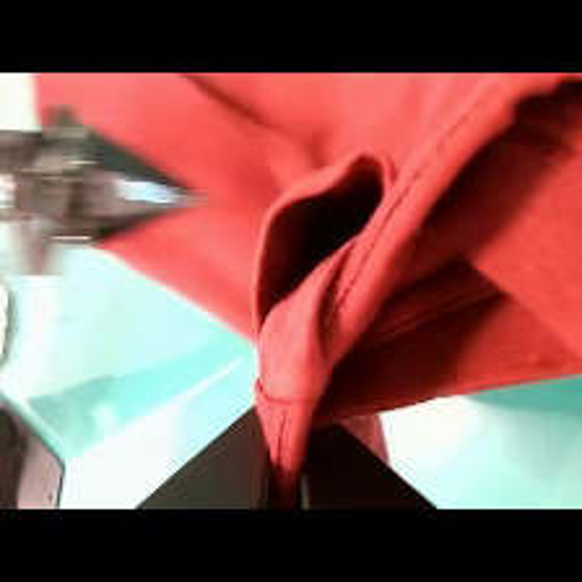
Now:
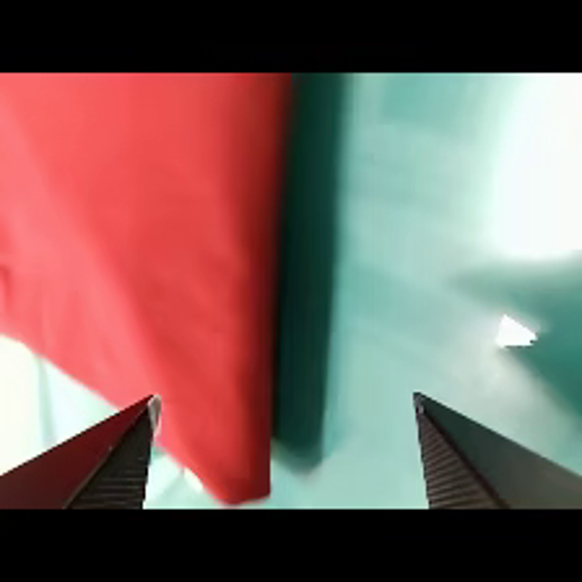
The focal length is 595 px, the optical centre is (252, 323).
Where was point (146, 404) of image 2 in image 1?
on the gripper
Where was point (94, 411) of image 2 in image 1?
[144, 303]
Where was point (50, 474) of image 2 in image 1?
on the gripper
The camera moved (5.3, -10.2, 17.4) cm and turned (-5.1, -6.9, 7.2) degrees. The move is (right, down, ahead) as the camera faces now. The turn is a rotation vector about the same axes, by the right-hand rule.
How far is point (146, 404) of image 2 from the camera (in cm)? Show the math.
Same point in image 1: it moves with the camera, so can't triangulate
Depth by eye ≈ 15.8 cm
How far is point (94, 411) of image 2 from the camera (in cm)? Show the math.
Same point in image 1: (144, 303)
Lens distortion: small
Without the rotation = (144, 303) rotated by (5.1, 6.9, -7.2) degrees = (211, 260)
Disparity in y = 260 - 411 = -151 px
Pixels from centre = 260 - 323 = -63 px
Depth = (focal length * move down - pixels from centre * move ahead) / disparity = (595 * (-10.2) - (-63) * 17.4) / (-151) = (-6069 - (-1096.2)) / (-151) = -4972.8 / (-151) = 32.9 cm
